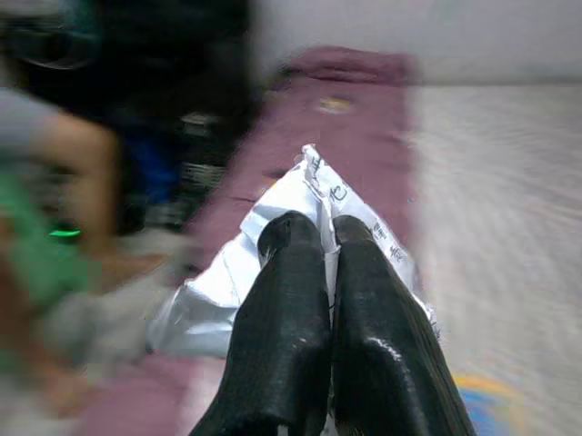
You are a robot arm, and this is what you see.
viewer distance to the spot at (208, 327): 10 centimetres
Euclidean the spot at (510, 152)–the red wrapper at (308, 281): not in the image
sensor-to-spot at (546, 262) distance: 56 centimetres
